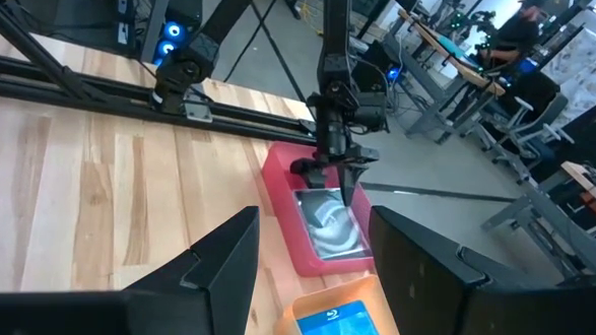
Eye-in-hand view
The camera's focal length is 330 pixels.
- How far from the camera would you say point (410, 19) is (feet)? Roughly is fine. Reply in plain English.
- Its depth is about 12 feet.
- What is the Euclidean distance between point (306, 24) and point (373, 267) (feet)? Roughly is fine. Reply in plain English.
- About 14 feet, straight-line.
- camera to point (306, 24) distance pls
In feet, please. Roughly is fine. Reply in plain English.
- Maybe 14 feet.
